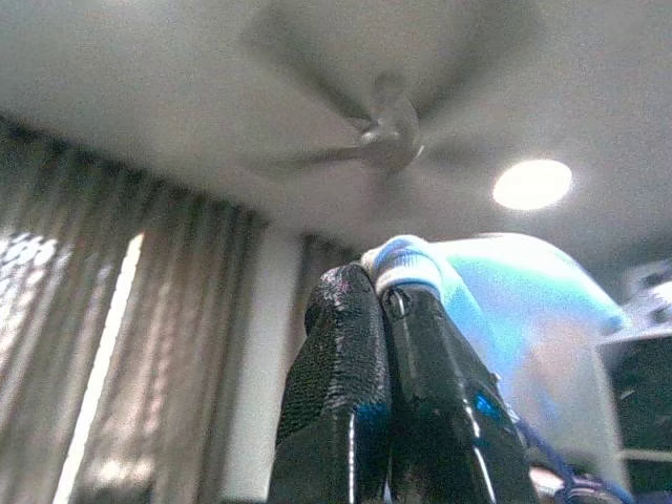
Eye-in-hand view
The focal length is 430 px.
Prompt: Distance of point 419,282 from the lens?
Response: 8.5 centimetres

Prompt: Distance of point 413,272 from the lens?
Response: 8.9 centimetres

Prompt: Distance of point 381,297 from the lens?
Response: 8.4 centimetres

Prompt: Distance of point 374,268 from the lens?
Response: 9.4 centimetres

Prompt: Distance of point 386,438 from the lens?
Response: 6.2 centimetres

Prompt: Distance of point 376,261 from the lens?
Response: 9.6 centimetres

